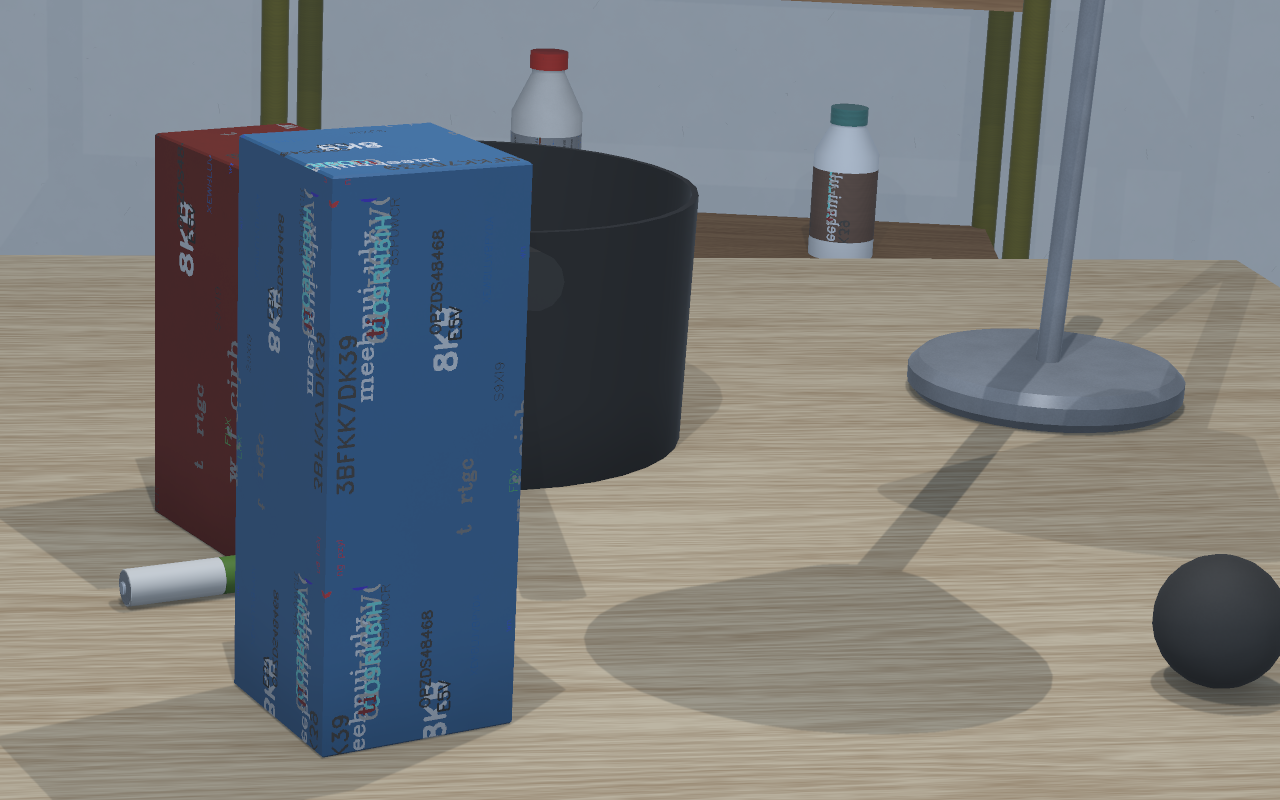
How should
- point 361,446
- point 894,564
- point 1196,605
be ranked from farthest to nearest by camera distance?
point 894,564
point 1196,605
point 361,446

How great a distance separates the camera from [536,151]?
1405 millimetres

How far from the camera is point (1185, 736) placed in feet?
3.355

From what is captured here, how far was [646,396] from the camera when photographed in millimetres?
1284

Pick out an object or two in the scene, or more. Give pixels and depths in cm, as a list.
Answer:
- box (379,430): 94.6 cm

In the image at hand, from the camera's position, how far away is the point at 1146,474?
4.340 feet

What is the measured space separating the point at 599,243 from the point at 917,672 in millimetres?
266

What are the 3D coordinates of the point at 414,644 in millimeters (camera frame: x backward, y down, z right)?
(-975, 82, -76)

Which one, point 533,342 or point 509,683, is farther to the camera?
point 533,342

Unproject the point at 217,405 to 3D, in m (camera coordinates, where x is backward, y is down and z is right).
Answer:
(-1.144, 0.002, -0.167)

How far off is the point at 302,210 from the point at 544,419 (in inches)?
13.01

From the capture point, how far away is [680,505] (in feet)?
4.091

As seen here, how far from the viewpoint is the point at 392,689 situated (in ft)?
3.198

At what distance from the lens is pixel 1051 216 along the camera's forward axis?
3814 mm

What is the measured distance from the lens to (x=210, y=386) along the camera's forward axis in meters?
1.147

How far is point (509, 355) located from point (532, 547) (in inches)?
9.16

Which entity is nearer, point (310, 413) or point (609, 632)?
point (310, 413)

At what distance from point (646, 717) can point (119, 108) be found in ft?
9.513
